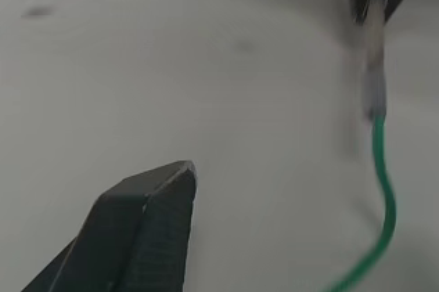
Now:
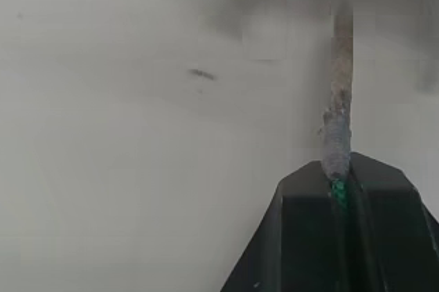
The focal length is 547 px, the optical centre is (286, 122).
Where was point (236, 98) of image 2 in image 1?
[273, 65]
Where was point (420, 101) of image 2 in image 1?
[415, 69]
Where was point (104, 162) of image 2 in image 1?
[176, 109]
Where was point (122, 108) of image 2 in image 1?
[187, 70]
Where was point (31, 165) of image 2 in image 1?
[122, 110]
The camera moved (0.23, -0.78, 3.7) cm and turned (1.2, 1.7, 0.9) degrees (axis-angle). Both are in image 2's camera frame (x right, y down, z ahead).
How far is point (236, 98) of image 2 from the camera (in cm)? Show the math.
In image 1: (273, 65)
Lens distortion: small
Corrected for the turn = (273, 65) rotated by (-1.2, -1.7, -0.9) degrees = (256, 77)
Parallax in y = 77 - 98 = -21 px
Pixels from centre = 77 - 122 = -45 px
Depth = (focal length * move down - pixels from centre * move ahead) / parallax = (547 * (-0.78) - (-45) * 3.7) / (-21) = (-426.66 - (-166.5)) / (-21) = -260.16 / (-21) = 12.4 cm
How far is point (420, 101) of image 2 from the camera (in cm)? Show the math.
In image 1: (415, 69)
Lens distortion: small
Corrected for the turn = (415, 69) rotated by (-1.2, -1.7, -0.9) degrees = (397, 79)
Parallax in x = 397 - 420 = -23 px
Pixels from centre = 397 - 286 = 111 px
Depth = (focal length * move right - pixels from centre * move ahead) / parallax = (547 * 0.23 - 111 * 3.7) / (-23) = (125.81 - 410.7) / (-23) = -284.89 / (-23) = 12.4 cm
